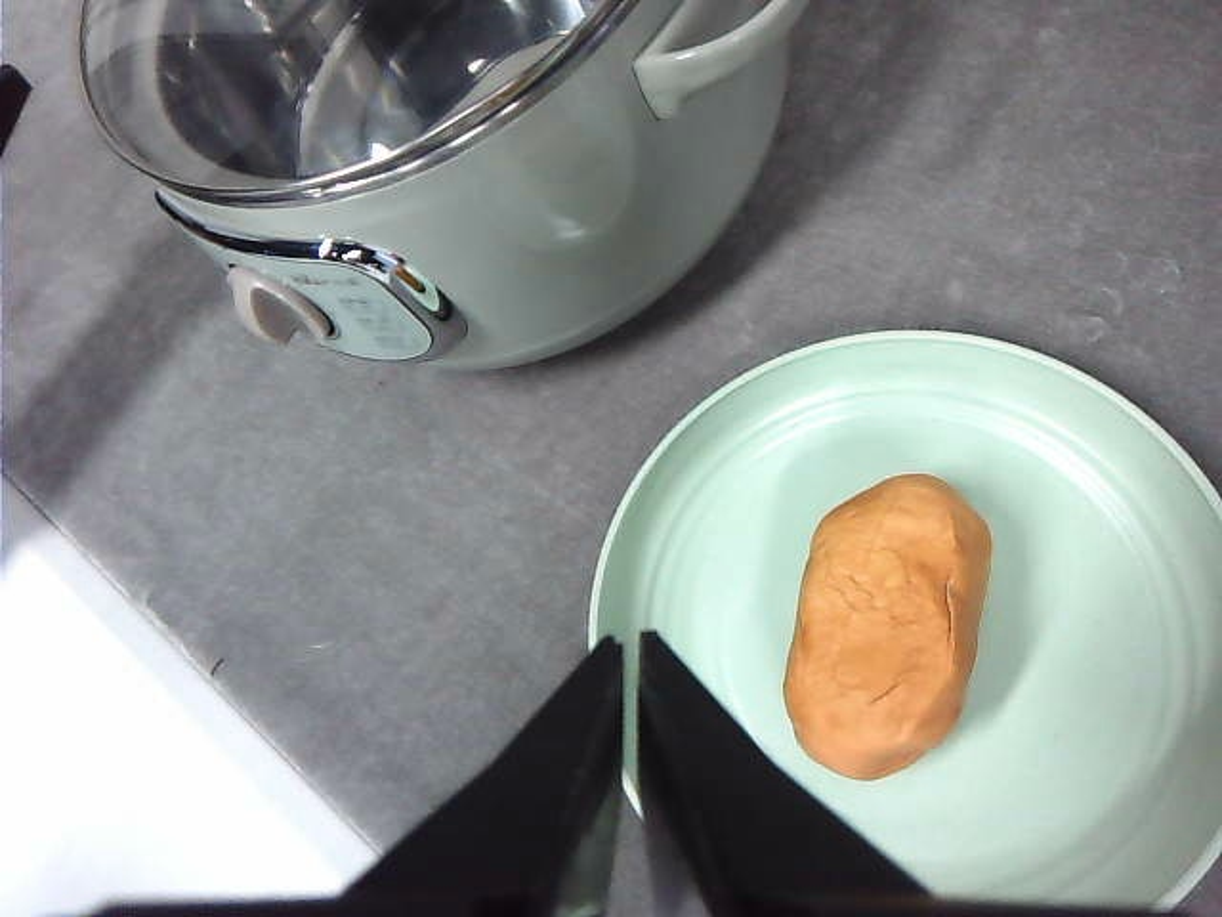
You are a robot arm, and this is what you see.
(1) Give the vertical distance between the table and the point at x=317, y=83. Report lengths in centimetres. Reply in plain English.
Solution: Its height is 5.2 centimetres.
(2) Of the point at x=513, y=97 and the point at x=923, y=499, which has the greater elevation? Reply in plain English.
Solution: It's the point at x=513, y=97.
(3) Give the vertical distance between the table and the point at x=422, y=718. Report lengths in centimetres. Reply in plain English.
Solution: Its height is 0.0 centimetres.
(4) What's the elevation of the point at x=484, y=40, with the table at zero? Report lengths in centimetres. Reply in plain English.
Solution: Its height is 3.0 centimetres.
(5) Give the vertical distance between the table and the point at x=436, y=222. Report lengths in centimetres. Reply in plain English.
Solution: Its height is 11.4 centimetres.
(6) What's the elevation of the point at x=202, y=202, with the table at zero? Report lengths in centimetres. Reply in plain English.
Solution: It's 13.0 centimetres up.
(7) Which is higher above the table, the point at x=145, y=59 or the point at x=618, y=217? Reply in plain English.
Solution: The point at x=145, y=59 is higher.
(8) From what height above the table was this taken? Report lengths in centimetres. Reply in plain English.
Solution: The camera is at 30.8 centimetres.
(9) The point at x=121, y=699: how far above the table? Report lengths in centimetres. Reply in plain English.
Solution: Its height is 0.0 centimetres.
